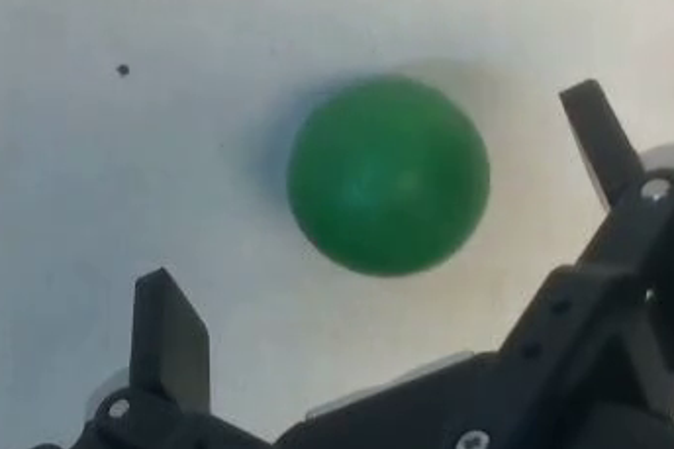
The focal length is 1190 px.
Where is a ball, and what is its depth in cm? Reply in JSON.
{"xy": [390, 173], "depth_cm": 24.4}
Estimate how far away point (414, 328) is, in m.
0.317
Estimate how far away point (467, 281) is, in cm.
30.7
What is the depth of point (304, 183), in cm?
25.6
